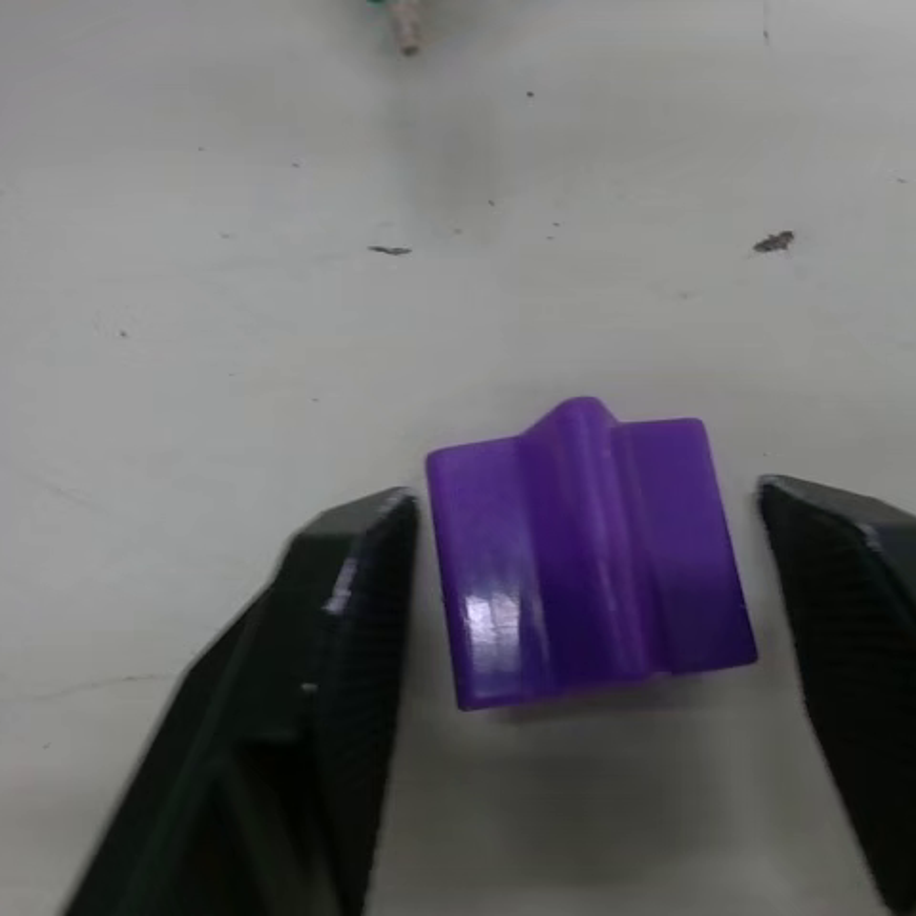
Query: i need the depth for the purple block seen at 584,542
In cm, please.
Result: roughly 8.3 centimetres
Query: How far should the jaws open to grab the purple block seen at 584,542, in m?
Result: roughly 0.035 metres
